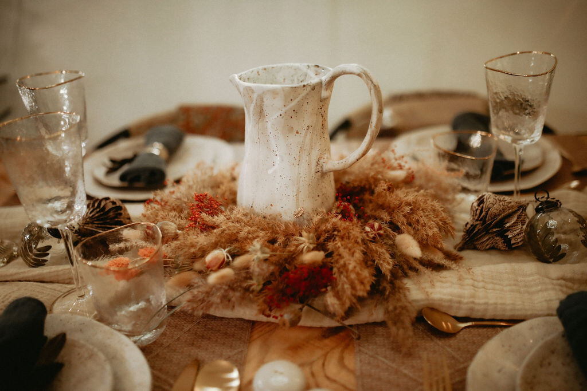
[request] So how far is the dark folded napkin seen at column 485, row 126 from the glass votive holder seen at column 126, row 279?
[A] 1.337 m
[B] 2.529 m
[C] 0.707 m
[D] 0.374 m
[reply] C
[request] So how far is the gold-rimmed wine glass seen at column 519, row 98 from the dried flower wreath seen at column 309, row 245?
[A] 0.596 m
[B] 0.334 m
[C] 0.187 m
[reply] B
[request] So how far is the white ceramic pitcher seen at column 293, row 137 from the point at column 465, row 175?
[A] 0.449 m
[B] 0.205 m
[C] 0.303 m
[reply] C
[request] So how far is the point at column 564, row 254 from the speckled ceramic plate seen at column 531, row 167?
[A] 0.135 m
[B] 0.951 m
[C] 0.259 m
[D] 0.497 m
[reply] C
